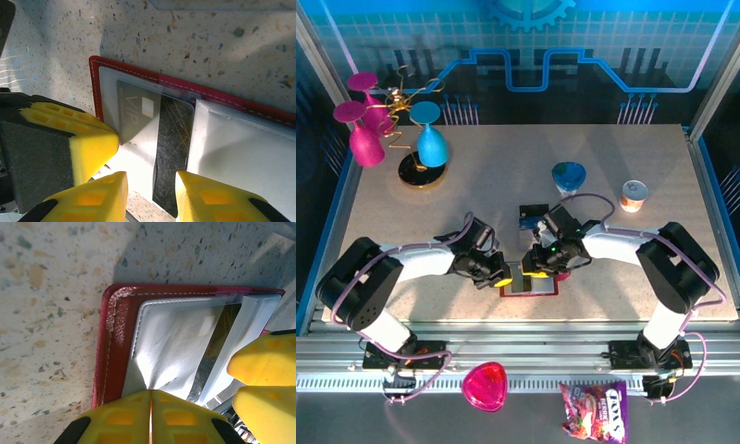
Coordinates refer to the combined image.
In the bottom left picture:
### in gripper frame, up/down to the wallet at [117, 337], in cm?
Roughly 4.3 centimeters up.

### Is the wallet at [117, 337] to the gripper's left or to its right?
Left, no doubt.

### How far off is the wallet at [117, 337] from whoever took this picture, in cm?
About 6.3 centimeters from the camera.

